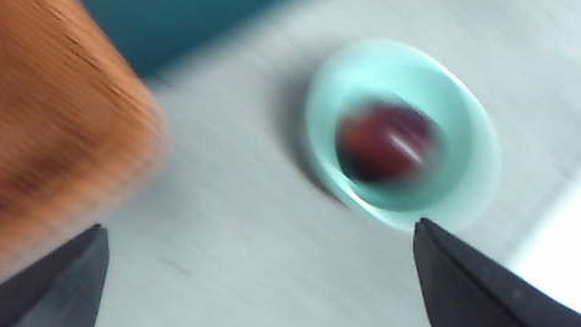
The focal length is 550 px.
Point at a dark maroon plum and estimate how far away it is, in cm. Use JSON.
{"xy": [384, 143], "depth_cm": 34.8}
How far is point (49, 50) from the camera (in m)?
0.32
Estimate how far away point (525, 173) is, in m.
0.43
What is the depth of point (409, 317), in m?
0.37
